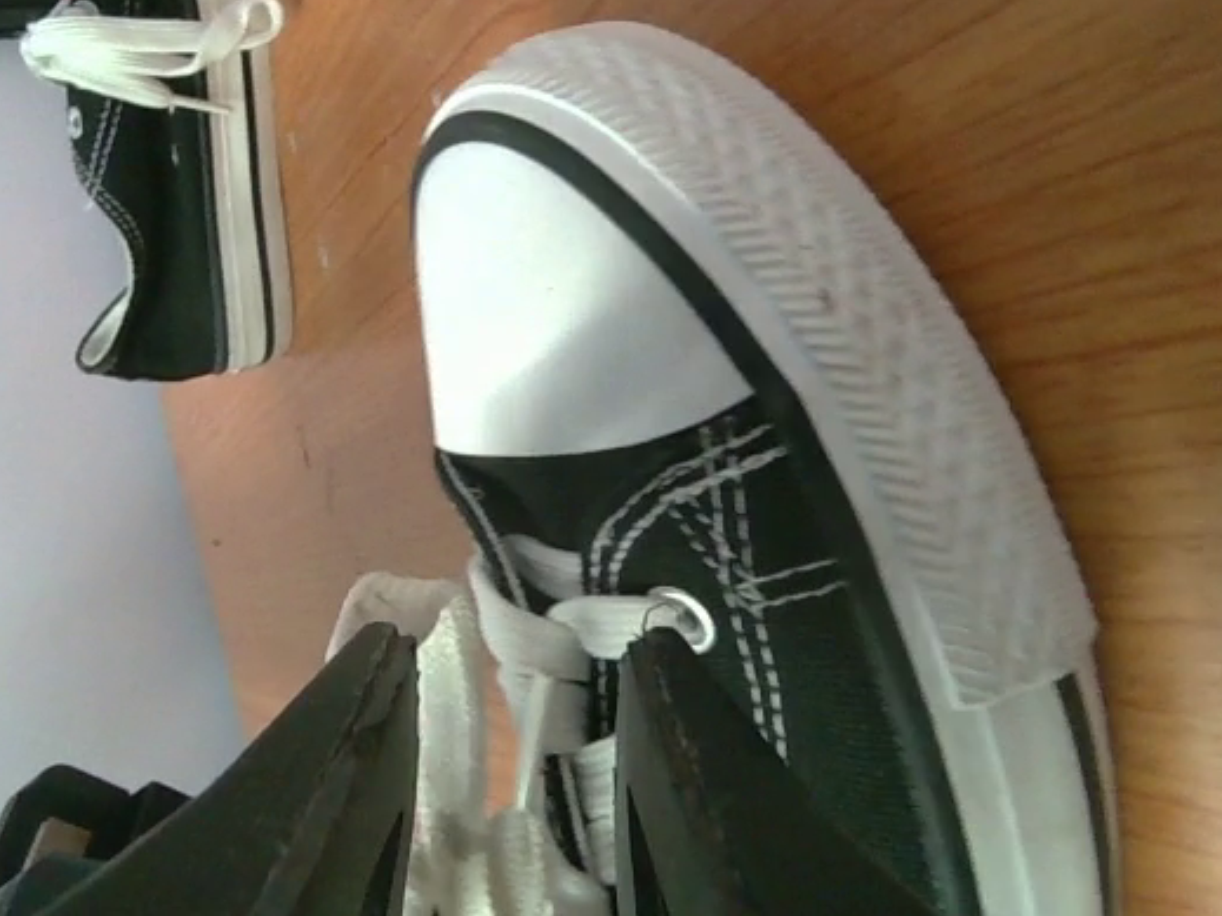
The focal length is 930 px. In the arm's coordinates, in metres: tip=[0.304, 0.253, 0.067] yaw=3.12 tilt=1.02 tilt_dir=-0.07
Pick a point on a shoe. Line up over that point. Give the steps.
Shoe: at (721, 425)
Where the gripper would land: (707, 600)
Offset right in the image ~ -0.002 m
Offset up in the image ~ 0.022 m
Image right, in the arm's axes = (cos(yaw), sin(yaw)) = (cos(3.12), sin(3.12)) = (-1.000, 0.022)
Image up, in the arm's axes = (-sin(yaw), cos(yaw)) = (-0.022, -1.000)
Move = offset right * image right + offset up * image up = -0.002 * (-1.000, 0.022) + 0.022 * (-0.022, -1.000) = (0.002, -0.022) m
New position = tip + move = (0.304, 0.253) + (0.002, -0.022) = (0.306, 0.231) m
Distance to move = sqrt(0.002**2 + (-0.022)**2) = 0.022 m
Already lined up (within 0.02 m)? 0.022 >= 0.02, so no
